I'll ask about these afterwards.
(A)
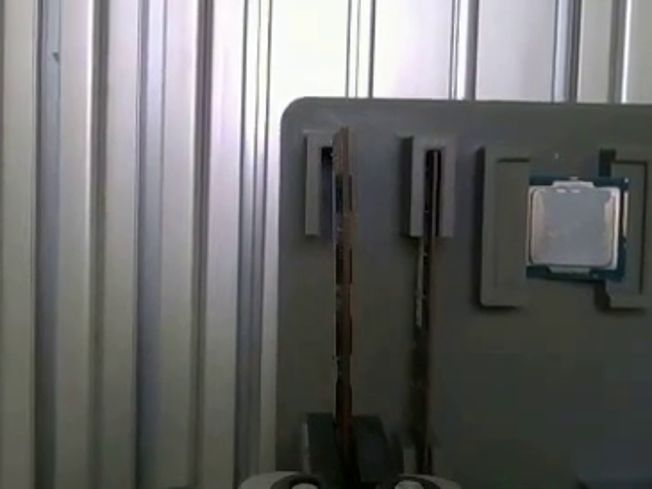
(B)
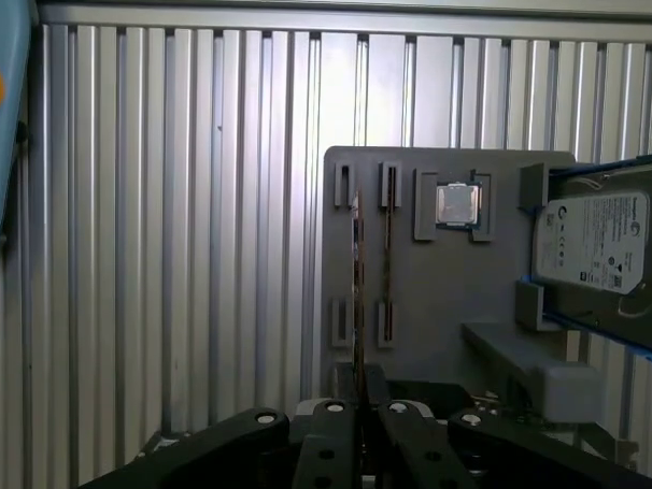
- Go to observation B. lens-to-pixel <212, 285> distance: 351 millimeters
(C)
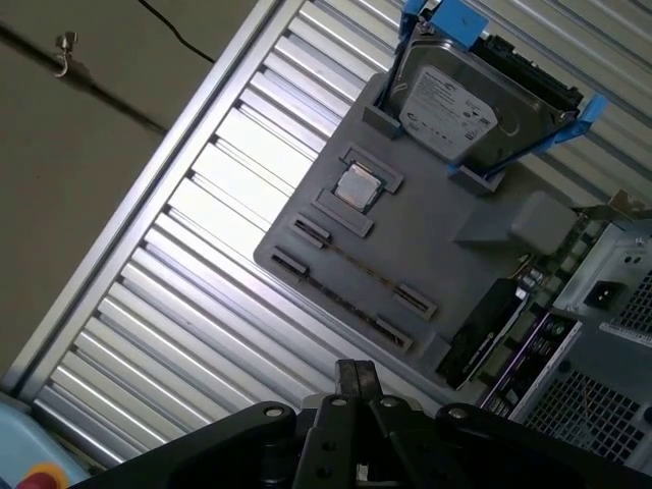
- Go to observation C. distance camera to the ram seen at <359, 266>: 359 millimeters
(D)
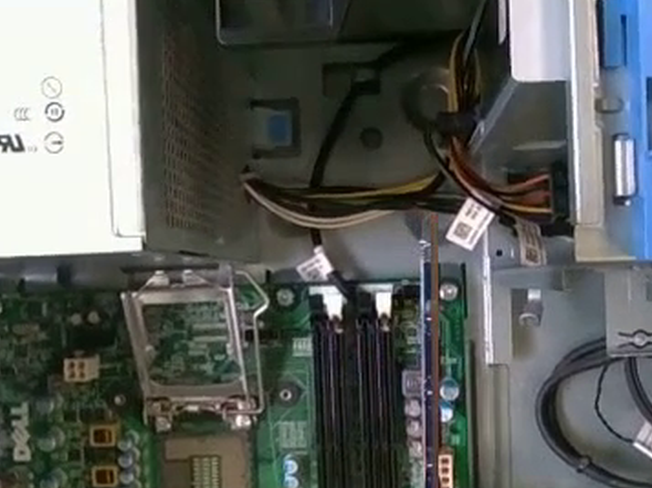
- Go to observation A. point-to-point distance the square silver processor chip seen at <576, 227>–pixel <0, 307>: 215 millimeters
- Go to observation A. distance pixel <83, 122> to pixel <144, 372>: 97 millimeters
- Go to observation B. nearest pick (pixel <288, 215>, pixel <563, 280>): pixel <563, 280>
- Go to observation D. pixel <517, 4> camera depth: 177 millimeters
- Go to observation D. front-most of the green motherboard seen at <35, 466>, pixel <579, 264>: pixel <579, 264>
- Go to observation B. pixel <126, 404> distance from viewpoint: 356 millimeters
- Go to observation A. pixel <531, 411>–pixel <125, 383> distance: 153 millimeters
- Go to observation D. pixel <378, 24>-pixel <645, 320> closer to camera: pixel <645, 320>
